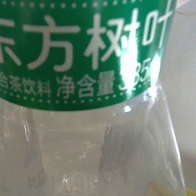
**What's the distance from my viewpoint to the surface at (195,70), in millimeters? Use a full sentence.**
Along the camera's viewing axis, the surface at (195,70) is 116 mm out.

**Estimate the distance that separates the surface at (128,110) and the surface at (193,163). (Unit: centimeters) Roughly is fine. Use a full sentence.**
As the crow flies, the surface at (128,110) to the surface at (193,163) is 6 cm.

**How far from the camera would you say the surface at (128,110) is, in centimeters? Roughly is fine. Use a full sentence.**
From where the picture was taken, the surface at (128,110) is about 13 cm away.

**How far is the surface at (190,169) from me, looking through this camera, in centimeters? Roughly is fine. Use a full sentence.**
The z-distance from the camera to the surface at (190,169) is 15 cm.

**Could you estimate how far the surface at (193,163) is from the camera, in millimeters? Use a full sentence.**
Relative to the camera, the surface at (193,163) sits at a depth of 152 mm.

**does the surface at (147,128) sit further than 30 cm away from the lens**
no

